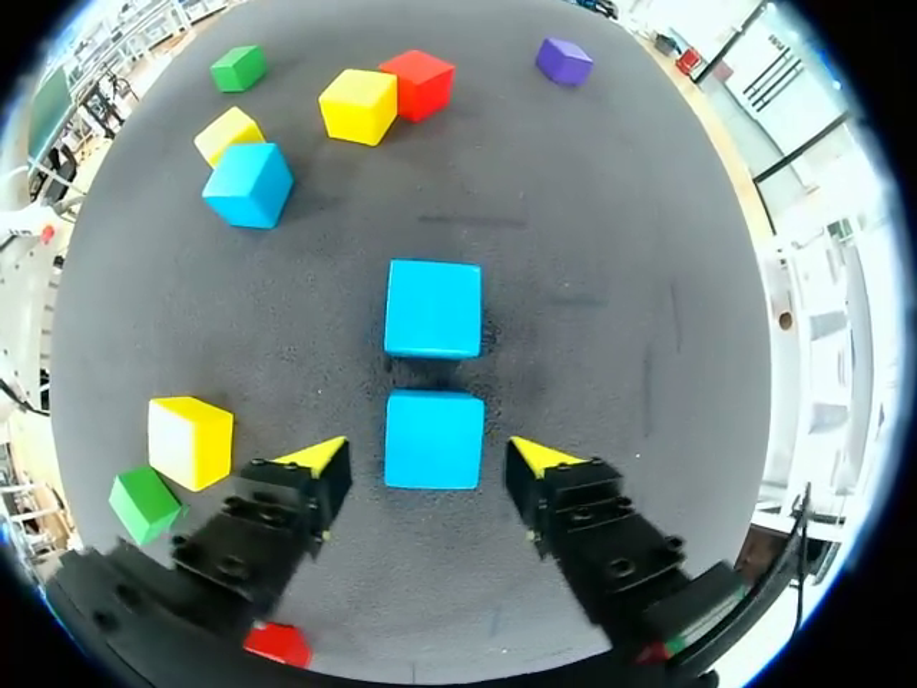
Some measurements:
What's the as-the-crow-flies distance from the yellow cube at [358, 106] to the red cube at [424, 78] (cm)? Answer in JSON.
=> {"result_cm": 3.8}
To pick up the blue cube at [434, 429], how wide is it across (cm)? Answer in JSON.
=> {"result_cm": 2.9}
Say the depth of the blue cube at [434, 429]. Report lengths in cm. Answer in JSON.
=> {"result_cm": 8.8}
Tell me the distance from the camera to the yellow cube at [358, 106]. Report lengths in cm. Answer in JSON.
=> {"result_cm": 10.8}
